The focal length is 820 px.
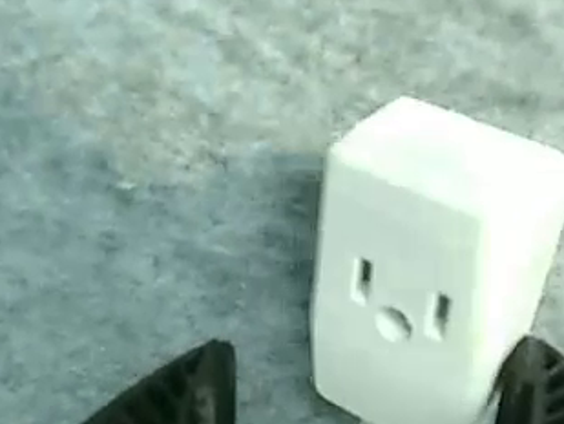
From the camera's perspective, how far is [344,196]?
0.352ft

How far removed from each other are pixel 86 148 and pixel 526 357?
2.90 inches

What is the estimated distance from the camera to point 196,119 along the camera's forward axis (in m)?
0.129

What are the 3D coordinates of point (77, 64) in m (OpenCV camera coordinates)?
(-0.031, -0.022, 0.125)

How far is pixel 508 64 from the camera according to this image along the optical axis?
0.123 m

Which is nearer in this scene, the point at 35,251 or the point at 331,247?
the point at 331,247

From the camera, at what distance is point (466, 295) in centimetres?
10.5

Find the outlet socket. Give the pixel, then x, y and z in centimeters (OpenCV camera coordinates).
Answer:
(438, 249), at (2.0, 0.5, 10.3)

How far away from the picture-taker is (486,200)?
9.9 centimetres

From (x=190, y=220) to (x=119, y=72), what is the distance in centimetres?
2.7

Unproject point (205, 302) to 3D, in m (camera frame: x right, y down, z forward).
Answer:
(-0.013, 0.016, 0.143)

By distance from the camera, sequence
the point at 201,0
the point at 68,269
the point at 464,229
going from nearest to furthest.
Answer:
the point at 464,229 < the point at 201,0 < the point at 68,269

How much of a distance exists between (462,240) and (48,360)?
8.4cm

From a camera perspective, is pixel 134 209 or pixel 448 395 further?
pixel 134 209

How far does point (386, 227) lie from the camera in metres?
0.106

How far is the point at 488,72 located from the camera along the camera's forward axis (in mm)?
124

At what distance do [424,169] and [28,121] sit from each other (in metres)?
0.064

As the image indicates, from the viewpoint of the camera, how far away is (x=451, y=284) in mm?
105
